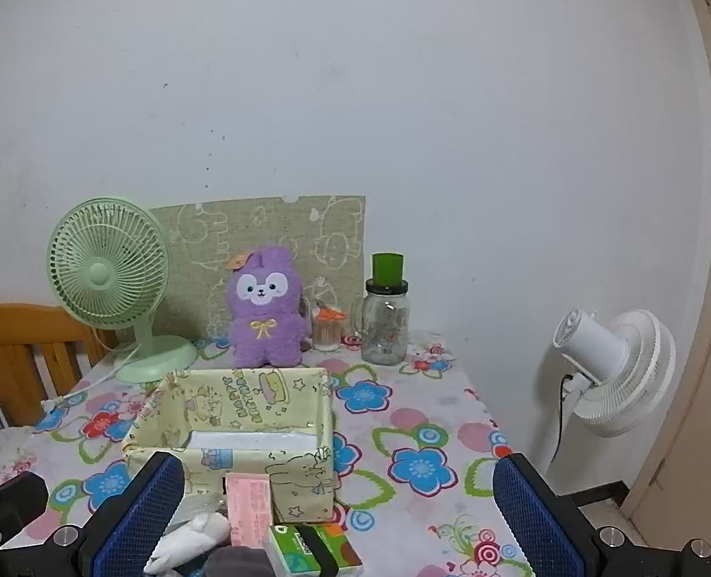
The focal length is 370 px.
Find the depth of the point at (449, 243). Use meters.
I'd estimate 0.733 m.
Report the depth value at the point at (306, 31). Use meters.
Somewhere near 0.594 m.
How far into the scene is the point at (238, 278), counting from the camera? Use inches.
Estimated at 25.5 in.
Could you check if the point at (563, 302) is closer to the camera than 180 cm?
Yep
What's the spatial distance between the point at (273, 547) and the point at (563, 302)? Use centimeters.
Around 80.7 cm.
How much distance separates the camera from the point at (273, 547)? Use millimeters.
233 mm, roughly.
